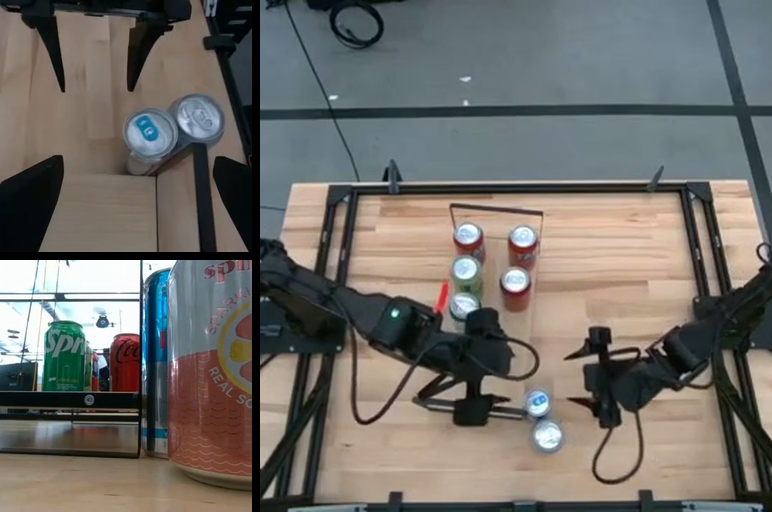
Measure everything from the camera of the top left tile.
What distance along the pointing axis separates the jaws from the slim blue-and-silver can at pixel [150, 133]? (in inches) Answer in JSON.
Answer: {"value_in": 4.0}
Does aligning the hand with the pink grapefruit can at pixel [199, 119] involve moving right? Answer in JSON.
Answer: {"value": true}
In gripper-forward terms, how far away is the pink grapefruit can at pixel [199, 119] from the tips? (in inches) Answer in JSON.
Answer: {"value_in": 5.1}
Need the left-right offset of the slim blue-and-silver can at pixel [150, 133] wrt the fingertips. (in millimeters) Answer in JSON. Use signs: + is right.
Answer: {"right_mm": 17}
